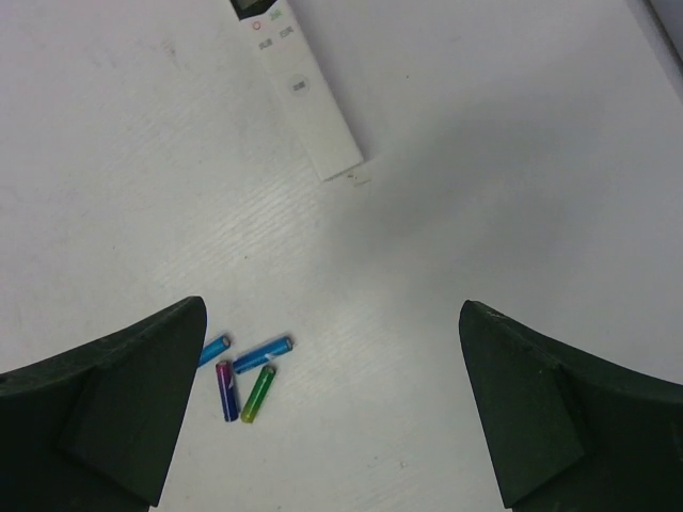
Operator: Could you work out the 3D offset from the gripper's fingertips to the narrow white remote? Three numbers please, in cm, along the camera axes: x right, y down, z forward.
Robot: -3.9, -15.7, 9.9
